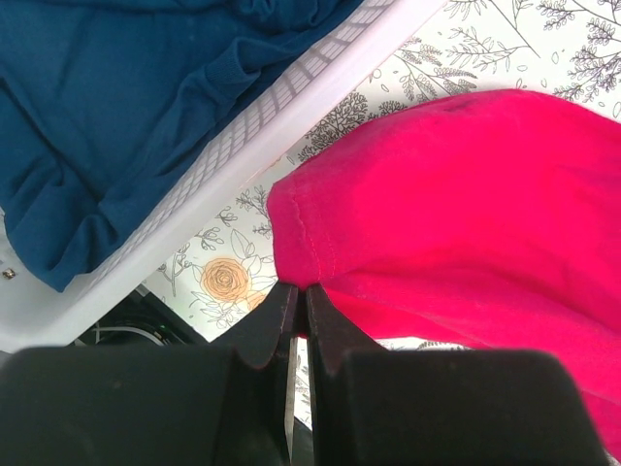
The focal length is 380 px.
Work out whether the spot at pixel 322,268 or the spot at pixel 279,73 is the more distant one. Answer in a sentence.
Between the spot at pixel 322,268 and the spot at pixel 279,73, the more distant from the lens is the spot at pixel 279,73.
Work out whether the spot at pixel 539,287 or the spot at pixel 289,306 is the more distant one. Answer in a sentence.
Between the spot at pixel 539,287 and the spot at pixel 289,306, the more distant from the lens is the spot at pixel 539,287.
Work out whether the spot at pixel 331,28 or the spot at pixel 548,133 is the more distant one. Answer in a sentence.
Between the spot at pixel 331,28 and the spot at pixel 548,133, the more distant from the lens is the spot at pixel 548,133.
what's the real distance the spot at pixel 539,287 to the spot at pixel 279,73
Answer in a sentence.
The actual distance between the spot at pixel 539,287 and the spot at pixel 279,73 is close to 0.201 m.
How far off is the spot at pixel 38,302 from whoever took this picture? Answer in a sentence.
The z-distance from the camera to the spot at pixel 38,302 is 0.225 m.
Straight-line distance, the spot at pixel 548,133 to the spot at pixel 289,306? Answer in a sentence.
From the spot at pixel 548,133 to the spot at pixel 289,306 it is 0.223 m.
